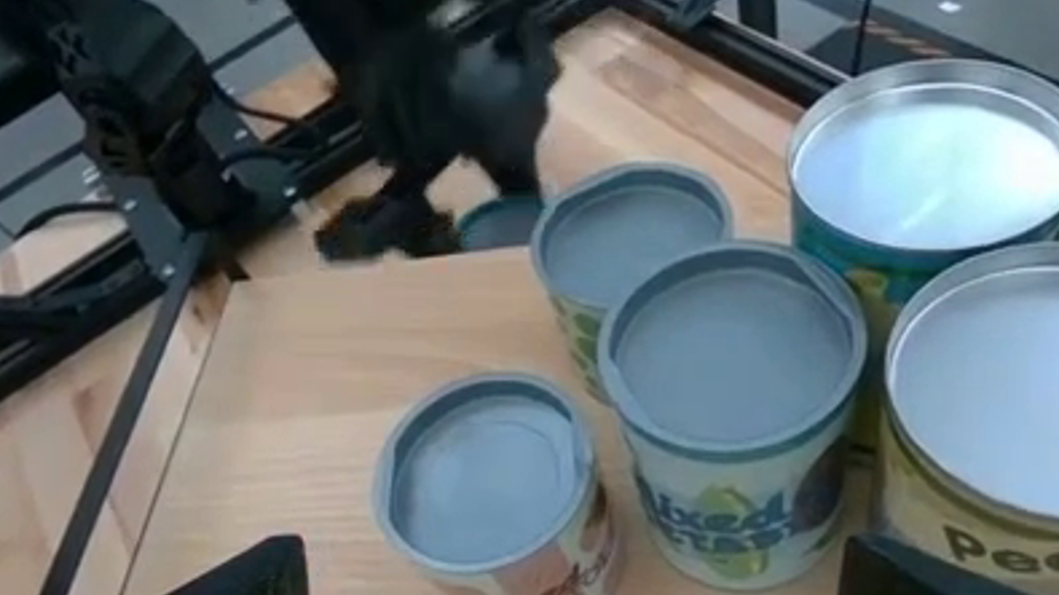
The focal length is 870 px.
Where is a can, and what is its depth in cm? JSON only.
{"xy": [735, 341], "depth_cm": 22.3}
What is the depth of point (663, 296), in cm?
23.5
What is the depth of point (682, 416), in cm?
21.5
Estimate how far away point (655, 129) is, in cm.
62.0
